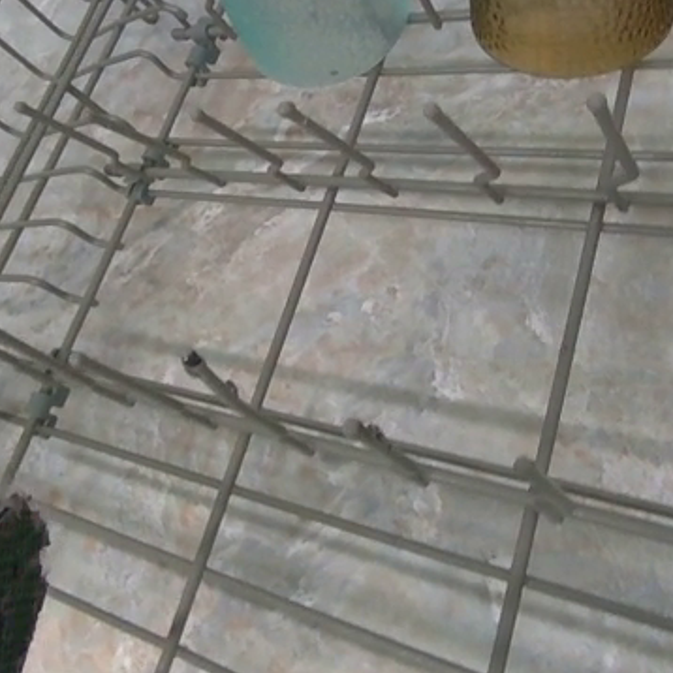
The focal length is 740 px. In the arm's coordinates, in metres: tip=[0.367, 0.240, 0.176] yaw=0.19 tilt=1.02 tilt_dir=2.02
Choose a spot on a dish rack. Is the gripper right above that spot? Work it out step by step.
Dish rack: pixel (98, 155)
Going straight down, the gripper lands at: (605, 619)
Gap right in the image ≈ -0.257 m
Gap up in the image ≈ 0.256 m
Image right, in the arm's axes = (cos(yaw), sin(yaw)) = (cos(0.19), sin(0.19)) = (0.982, 0.189)
Image up, in the arm's axes = (-sin(yaw), cos(yaw)) = (-0.189, 0.982)
Move = gap right · image right + gap up · image up = -0.257 · (0.982, 0.189) + 0.256 · (-0.189, 0.982) = (-0.301, 0.203) m
Goal = tip + move = (0.367, 0.240) + (-0.301, 0.203) = (0.066, 0.443) m
Length of the move = √((-0.301)² + 0.203²) = 0.363 m
Lined up (within 0.02 m)? 0.363 ≥ 0.02, so no
